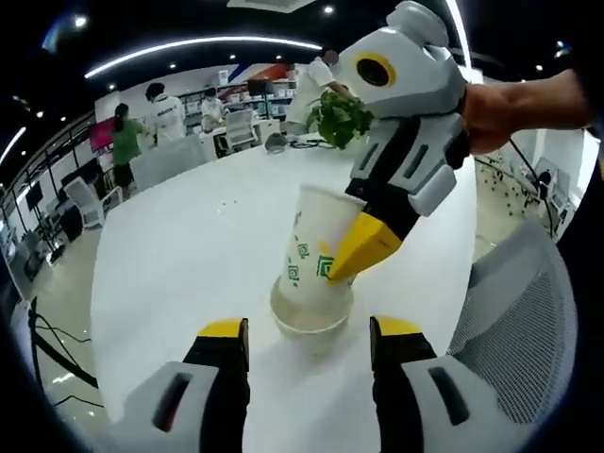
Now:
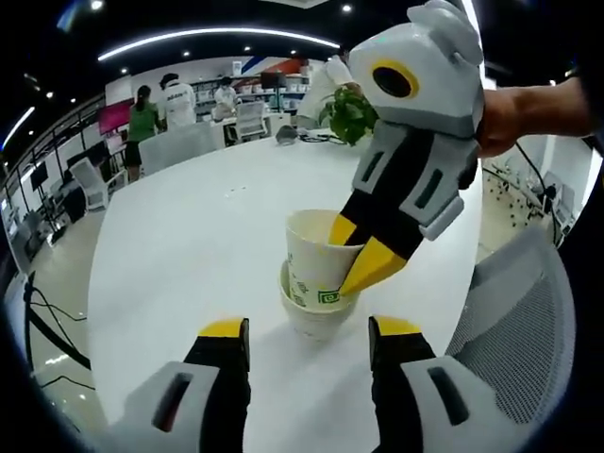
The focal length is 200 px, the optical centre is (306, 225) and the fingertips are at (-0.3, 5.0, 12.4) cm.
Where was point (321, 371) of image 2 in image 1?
[321, 382]
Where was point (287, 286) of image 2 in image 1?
[279, 306]
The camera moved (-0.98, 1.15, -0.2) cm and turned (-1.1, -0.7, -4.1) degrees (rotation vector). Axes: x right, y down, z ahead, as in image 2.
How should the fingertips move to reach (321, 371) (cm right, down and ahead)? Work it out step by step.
Same point in image 1: (321, 382)
Lens distortion: too large to triangulate
Estimated depth ≈ 18.9 cm
Right of the camera ≈ 1.7 cm
Down from the camera ≈ 17.1 cm
From the fingertips = (right, down, depth) - fingertips = (1.7, 17.1, 18.9) - (-0.3, 5.0, 12.4) = (2.0, 12.1, 6.5) cm
Would the fingertips close on that exact spot? no
